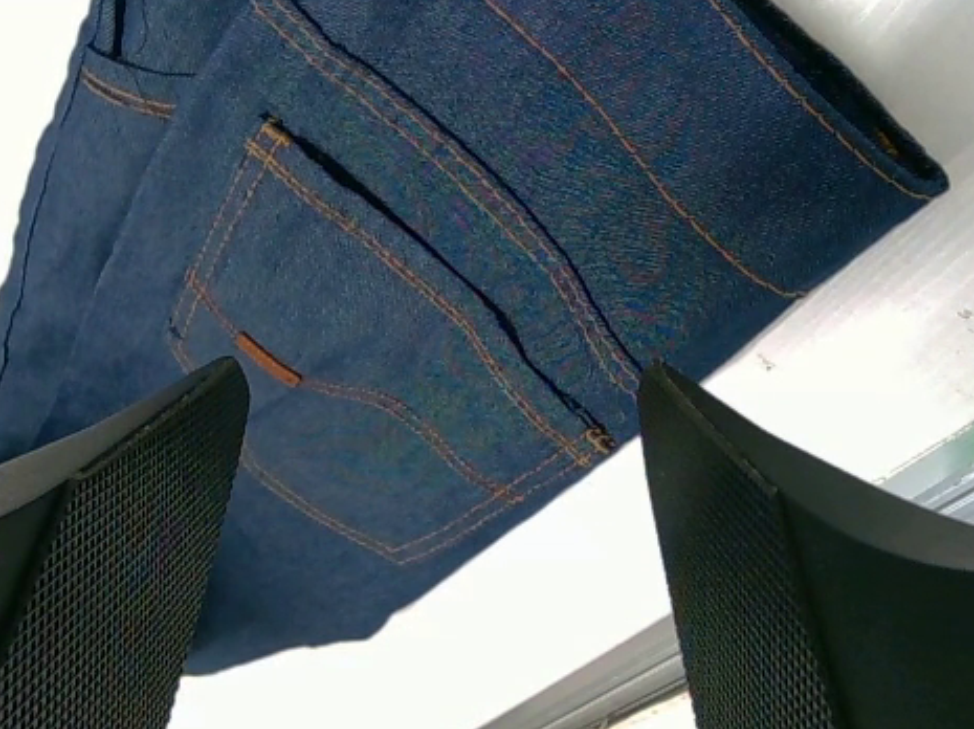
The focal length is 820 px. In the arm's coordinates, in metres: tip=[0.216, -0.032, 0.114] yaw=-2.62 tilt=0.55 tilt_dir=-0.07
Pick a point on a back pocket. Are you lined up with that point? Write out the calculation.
Back pocket: at (405, 424)
Where the gripper would land: (601, 180)
Offset right in the image ≈ -0.062 m
Offset up in the image ≈ -0.111 m
Image right, in the arm's axes = (cos(yaw), sin(yaw)) = (cos(-2.62), sin(-2.62)) = (-0.867, -0.498)
Image up, in the arm's axes = (-sin(yaw), cos(yaw)) = (0.498, -0.867)
Move = offset right × image right + offset up × image up = -0.062 × (-0.867, -0.498) + (-0.111) × (0.498, -0.867) = (-0.002, 0.127) m
New position = tip + move = (0.216, -0.032) + (-0.002, 0.127) = (0.214, 0.095) m
Distance to move = √((-0.002)² + 0.127²) = 0.127 m
Lined up (within 0.02 m)? 0.127 ≥ 0.02, so no
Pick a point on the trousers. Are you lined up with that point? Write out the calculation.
Trousers: at (424, 130)
Where the gripper would land: (601, 180)
Offset right in the image ≈ -0.053 m
Offset up in the image ≈ 0.002 m
Image right, in the arm's axes = (cos(yaw), sin(yaw)) = (cos(-2.62), sin(-2.62)) = (-0.867, -0.498)
Image up, in the arm's axes = (-sin(yaw), cos(yaw)) = (0.498, -0.867)
Move = offset right × image right + offset up × image up = -0.053 × (-0.867, -0.498) + 0.002 × (0.498, -0.867) = (0.047, 0.025) m
New position = tip + move = (0.216, -0.032) + (0.047, 0.025) = (0.263, -0.007) m
Distance to move = √(0.047² + 0.025²) = 0.053 m
Lined up (within 0.02 m)? 0.053 ≥ 0.02, so no
